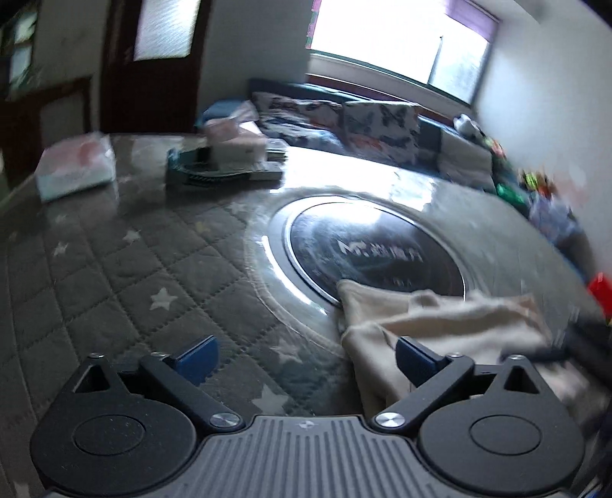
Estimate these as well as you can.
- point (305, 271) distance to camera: 11.0 inches
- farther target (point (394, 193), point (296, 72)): point (296, 72)
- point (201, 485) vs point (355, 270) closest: point (201, 485)
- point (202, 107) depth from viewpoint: 68.9 inches
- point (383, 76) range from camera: 88.4 inches
